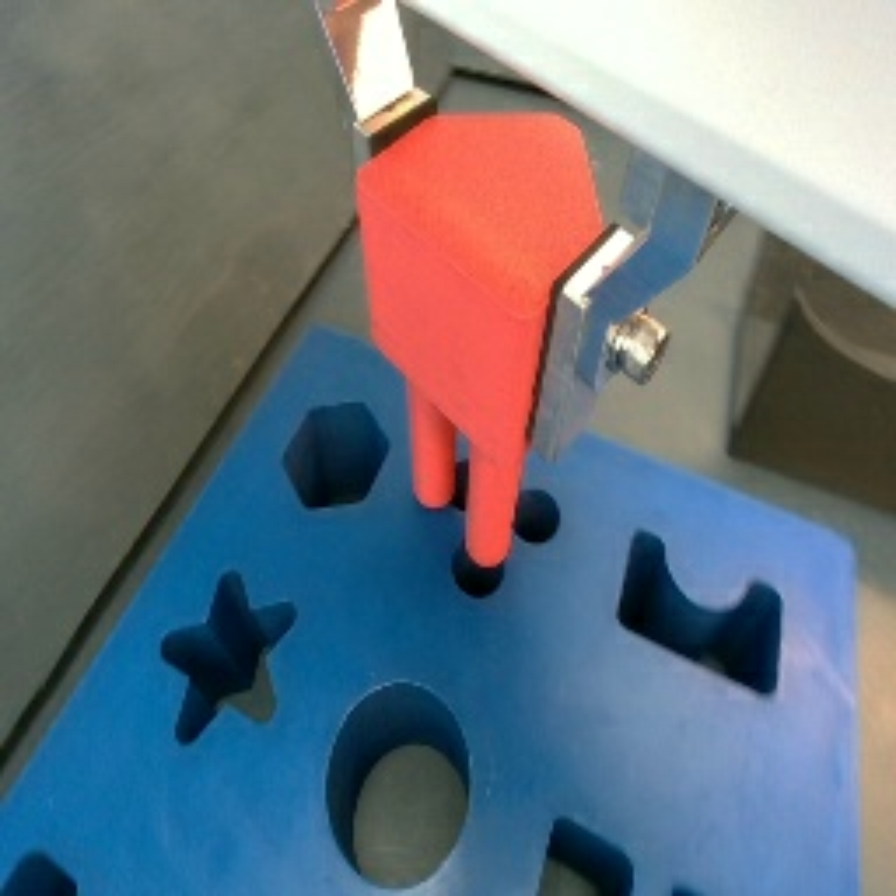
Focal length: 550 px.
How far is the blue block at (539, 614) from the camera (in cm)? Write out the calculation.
Actual size ≈ 24.6 cm
Edges: (127, 614), (852, 614)
Size in the image = 852 - 127 = 725 px
Depth = focal length · actual size / size in the image = 550 · 24.6 / 725 = 18.7 cm
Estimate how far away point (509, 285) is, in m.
0.115
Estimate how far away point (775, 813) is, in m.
0.153
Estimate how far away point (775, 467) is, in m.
0.266
